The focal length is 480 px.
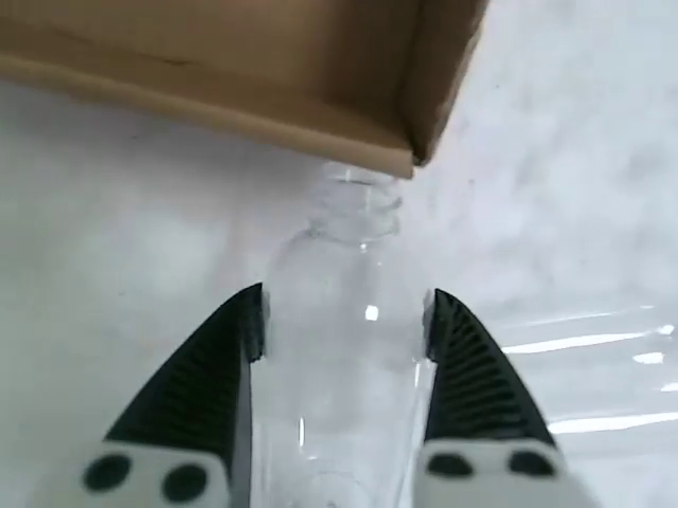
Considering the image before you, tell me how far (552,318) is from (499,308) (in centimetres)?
1.7

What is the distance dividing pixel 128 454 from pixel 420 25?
4.74 inches

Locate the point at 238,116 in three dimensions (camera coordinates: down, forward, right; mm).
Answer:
(-28, 96, -22)

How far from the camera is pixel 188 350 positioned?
0.11 metres

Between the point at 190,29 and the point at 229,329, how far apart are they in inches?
3.34

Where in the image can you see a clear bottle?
[340, 372]

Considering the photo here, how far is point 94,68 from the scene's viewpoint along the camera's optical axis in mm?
100

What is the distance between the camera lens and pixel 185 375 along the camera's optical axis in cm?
9.9

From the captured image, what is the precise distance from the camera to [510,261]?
0.15 m

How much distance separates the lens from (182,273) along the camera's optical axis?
0.16 meters

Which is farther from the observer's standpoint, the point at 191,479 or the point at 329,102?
the point at 329,102

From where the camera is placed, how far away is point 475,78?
13.4 cm

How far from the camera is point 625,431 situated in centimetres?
17.0

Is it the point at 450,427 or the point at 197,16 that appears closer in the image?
the point at 450,427

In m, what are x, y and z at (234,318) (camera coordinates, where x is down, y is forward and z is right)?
(0.016, 0.121, -0.029)

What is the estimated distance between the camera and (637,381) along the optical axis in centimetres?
16.3

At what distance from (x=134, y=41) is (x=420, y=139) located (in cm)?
8.9
